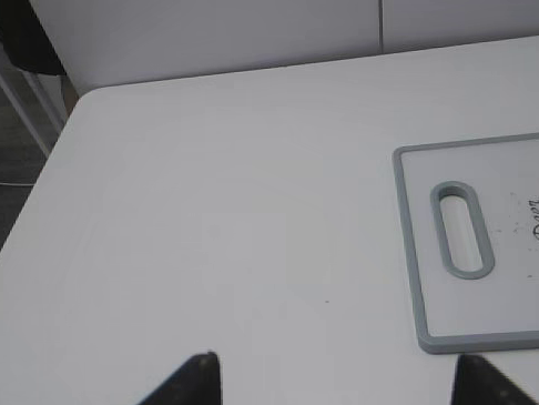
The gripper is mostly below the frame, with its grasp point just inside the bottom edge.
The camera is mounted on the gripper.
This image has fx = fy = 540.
The handle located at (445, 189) lies to the gripper's right.
The gripper's remaining advance to be level with the handle is 14.9 inches.
